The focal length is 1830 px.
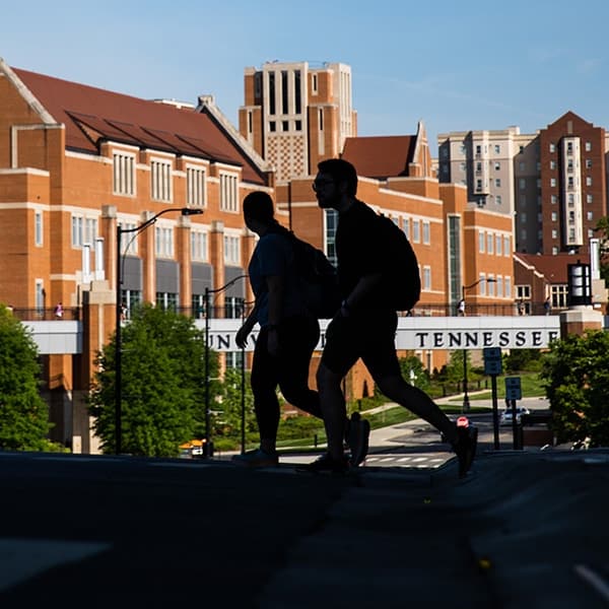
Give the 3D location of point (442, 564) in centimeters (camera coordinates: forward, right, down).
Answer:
(645, 48, 92)

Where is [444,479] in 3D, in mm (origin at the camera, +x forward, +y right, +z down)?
(11906, 907, 1137)

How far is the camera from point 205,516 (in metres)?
7.84

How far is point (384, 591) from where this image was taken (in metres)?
5.68

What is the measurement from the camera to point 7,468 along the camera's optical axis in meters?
11.1

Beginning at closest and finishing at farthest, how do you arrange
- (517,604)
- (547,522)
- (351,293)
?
(517,604)
(547,522)
(351,293)

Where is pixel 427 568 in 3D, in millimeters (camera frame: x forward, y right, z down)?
(6312, 425, 911)

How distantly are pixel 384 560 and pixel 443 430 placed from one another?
5.09 m

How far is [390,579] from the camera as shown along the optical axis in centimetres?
599

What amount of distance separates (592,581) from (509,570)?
0.61 meters

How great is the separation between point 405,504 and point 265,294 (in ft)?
14.2

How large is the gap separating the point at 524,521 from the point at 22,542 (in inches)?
90.2

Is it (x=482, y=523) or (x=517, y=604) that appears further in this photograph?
(x=482, y=523)

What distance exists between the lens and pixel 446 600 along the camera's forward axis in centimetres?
552

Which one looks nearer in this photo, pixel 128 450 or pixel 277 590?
pixel 277 590

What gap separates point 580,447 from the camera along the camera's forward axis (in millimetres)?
67688

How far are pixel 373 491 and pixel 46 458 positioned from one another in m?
3.65

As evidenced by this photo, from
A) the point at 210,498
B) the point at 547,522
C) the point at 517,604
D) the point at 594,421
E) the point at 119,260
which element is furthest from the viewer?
the point at 594,421

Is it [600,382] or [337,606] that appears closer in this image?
[337,606]

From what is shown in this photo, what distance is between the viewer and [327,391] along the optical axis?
39.3ft

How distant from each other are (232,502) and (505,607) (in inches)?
138

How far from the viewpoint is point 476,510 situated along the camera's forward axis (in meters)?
8.92

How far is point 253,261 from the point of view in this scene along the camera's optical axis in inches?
538
